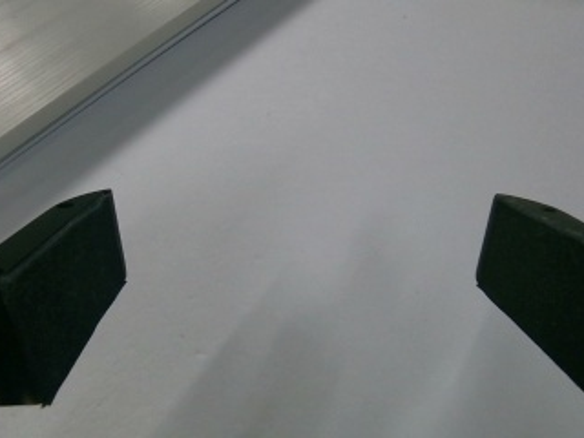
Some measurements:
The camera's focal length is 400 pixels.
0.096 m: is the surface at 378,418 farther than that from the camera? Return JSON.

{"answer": true}

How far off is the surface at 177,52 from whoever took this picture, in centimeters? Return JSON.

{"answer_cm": 23.3}

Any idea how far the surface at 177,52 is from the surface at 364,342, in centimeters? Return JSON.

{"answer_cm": 19.6}

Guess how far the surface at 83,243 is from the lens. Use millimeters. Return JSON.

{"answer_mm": 80}

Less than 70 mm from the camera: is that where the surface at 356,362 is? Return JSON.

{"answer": false}

